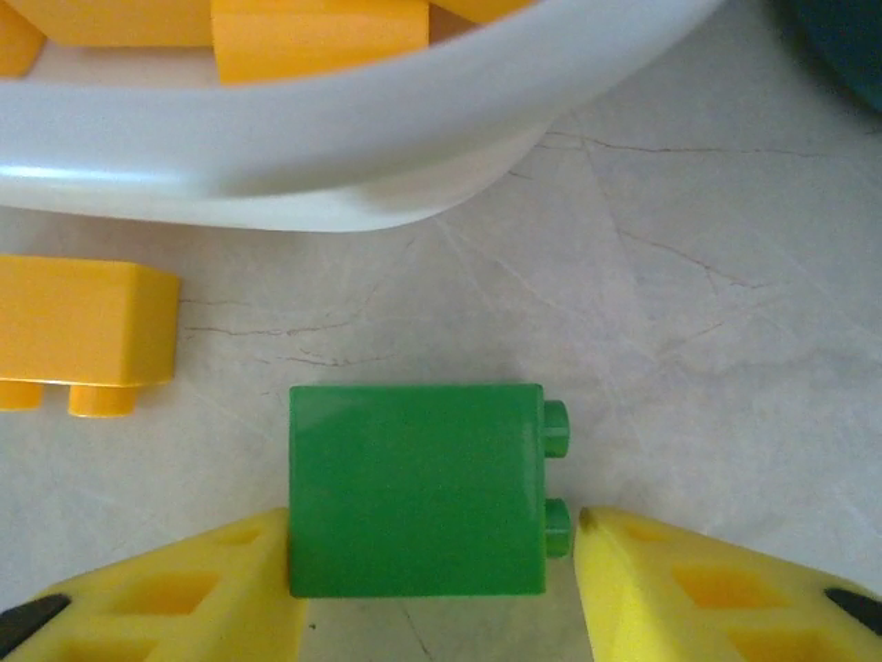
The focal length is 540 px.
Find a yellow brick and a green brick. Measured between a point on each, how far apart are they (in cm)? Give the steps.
Yellow brick: at (84, 338), depth ≈ 8.1 cm
Green brick: at (412, 488), depth ≈ 7.9 cm
Difference across the image ≈ 5.4 cm
Depth difference = 8.1 - 7.9 = 0.2 cm
Total distance = √(difference across the image² + depth difference²) = √(5.4² + 0.2²) = 5.4 cm
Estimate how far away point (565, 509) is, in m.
0.09
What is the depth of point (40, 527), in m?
0.10
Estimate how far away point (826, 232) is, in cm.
9.7
